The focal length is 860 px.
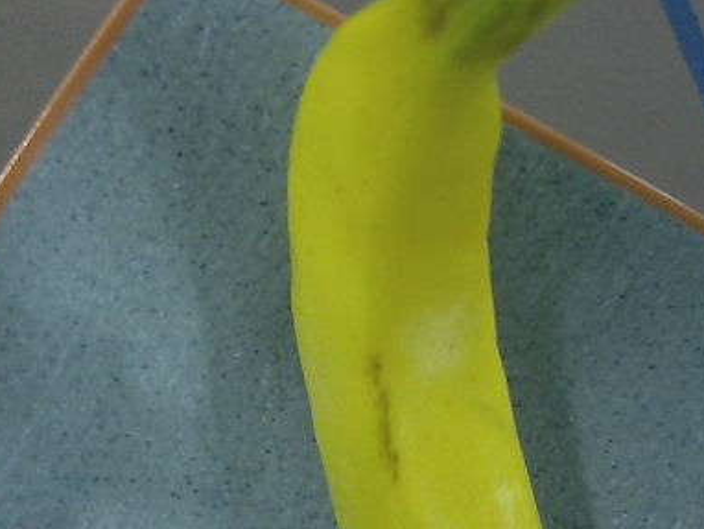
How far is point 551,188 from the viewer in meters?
0.20

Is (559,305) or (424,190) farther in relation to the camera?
(559,305)

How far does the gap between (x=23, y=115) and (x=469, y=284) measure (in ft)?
0.44

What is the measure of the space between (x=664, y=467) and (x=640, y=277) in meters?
0.05

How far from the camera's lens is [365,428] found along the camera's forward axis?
16.7 centimetres

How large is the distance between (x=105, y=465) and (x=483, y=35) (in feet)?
0.38

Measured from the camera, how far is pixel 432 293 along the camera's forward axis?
16.7cm

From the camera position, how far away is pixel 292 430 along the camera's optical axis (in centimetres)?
19.6

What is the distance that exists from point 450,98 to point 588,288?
0.07 metres

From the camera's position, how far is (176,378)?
0.19 m

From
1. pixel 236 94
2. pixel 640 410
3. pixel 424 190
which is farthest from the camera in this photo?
pixel 640 410

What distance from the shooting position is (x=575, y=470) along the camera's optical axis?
0.672ft

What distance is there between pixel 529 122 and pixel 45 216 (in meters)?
0.11

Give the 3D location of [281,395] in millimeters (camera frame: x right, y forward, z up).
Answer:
(-16, 196, -29)

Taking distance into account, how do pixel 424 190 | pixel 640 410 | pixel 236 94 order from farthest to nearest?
pixel 640 410, pixel 236 94, pixel 424 190

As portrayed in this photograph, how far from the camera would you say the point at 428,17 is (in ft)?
0.52

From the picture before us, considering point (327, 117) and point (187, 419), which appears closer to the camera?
point (327, 117)

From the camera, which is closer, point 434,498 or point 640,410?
point 434,498

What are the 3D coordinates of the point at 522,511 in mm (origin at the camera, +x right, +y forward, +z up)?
(34, 169, -48)

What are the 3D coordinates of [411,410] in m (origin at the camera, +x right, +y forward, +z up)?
(0.012, 0.166, -0.028)

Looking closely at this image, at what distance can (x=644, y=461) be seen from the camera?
0.674 ft

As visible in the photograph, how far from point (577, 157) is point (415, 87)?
0.05 m

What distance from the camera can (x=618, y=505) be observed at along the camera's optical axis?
20.5 centimetres
